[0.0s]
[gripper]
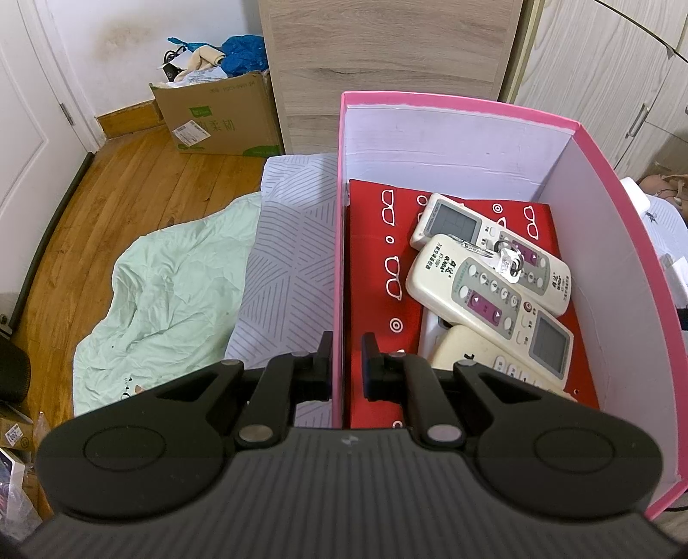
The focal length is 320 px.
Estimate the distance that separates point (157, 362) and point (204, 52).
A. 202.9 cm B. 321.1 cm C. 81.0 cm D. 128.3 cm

C.

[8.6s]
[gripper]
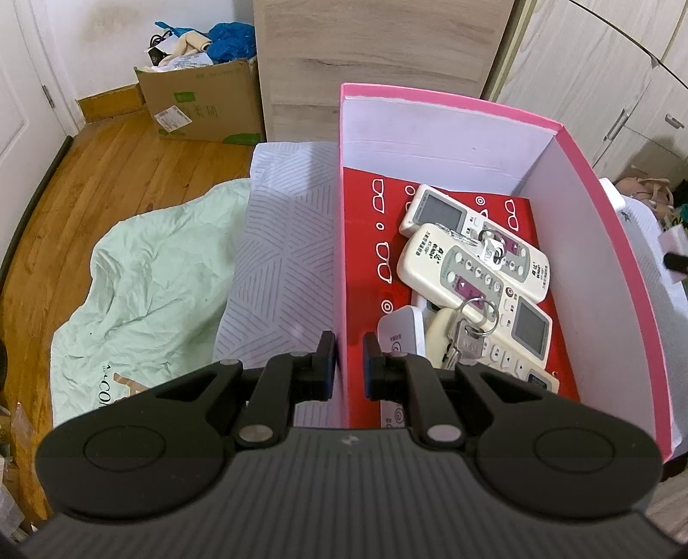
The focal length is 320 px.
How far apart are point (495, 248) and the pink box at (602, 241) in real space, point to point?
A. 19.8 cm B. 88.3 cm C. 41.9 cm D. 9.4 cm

D.

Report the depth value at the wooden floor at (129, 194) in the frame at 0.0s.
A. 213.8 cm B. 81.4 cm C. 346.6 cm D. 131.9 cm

B.

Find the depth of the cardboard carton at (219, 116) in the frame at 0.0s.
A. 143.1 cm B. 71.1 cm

B.

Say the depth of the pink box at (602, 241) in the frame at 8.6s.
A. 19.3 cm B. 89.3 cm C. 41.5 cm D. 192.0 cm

A.

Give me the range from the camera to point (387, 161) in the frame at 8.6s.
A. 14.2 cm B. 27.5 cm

B.

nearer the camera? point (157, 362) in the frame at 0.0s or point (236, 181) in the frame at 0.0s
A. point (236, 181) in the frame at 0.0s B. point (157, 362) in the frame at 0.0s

B.

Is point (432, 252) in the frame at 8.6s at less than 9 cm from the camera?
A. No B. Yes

A.

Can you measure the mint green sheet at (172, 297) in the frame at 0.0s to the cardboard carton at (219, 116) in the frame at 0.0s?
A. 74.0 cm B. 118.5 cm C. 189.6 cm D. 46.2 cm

D.

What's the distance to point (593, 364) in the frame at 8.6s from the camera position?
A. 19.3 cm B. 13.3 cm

A.

